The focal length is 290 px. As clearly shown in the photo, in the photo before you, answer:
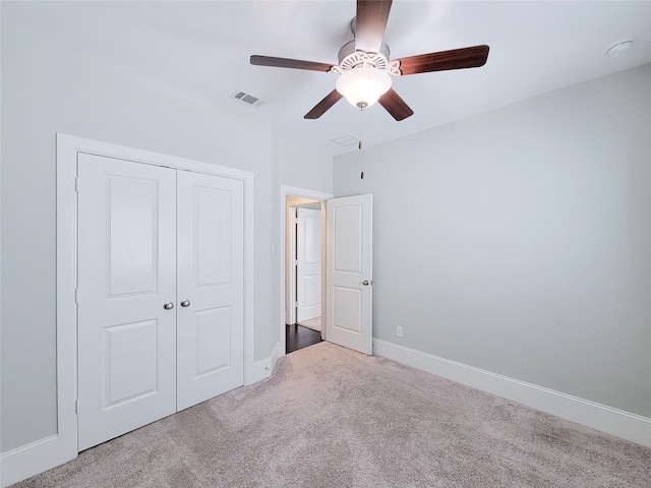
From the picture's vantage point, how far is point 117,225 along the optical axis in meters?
2.10

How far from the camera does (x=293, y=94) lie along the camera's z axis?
7.95ft

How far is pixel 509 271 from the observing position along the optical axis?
8.74ft

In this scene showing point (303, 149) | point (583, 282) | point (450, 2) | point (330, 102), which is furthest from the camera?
point (303, 149)

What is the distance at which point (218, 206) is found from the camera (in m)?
2.64

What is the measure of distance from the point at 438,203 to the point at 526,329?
1.44m

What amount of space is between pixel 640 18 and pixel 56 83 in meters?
3.52

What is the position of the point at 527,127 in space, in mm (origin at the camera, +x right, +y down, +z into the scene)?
(1782, -1028, 2545)

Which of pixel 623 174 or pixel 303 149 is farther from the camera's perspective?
pixel 303 149

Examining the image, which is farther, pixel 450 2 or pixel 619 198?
pixel 619 198

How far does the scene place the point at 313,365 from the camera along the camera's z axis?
330 centimetres

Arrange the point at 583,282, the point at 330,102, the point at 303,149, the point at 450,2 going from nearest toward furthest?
the point at 450,2
the point at 330,102
the point at 583,282
the point at 303,149

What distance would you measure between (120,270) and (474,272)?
3091mm

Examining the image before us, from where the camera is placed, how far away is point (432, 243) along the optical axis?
319 centimetres

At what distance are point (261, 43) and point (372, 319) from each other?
3114mm

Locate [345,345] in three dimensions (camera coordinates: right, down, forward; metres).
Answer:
(0.27, 1.37, 3.90)

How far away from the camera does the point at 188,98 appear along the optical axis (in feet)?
8.00

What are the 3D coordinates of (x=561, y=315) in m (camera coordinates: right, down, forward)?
(1.95, 0.59, 2.38)

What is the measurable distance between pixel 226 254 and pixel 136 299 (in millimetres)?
789

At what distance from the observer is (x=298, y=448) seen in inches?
77.2

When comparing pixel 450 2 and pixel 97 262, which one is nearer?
pixel 450 2

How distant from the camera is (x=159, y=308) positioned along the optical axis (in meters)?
2.30

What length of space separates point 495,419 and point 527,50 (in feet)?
8.91
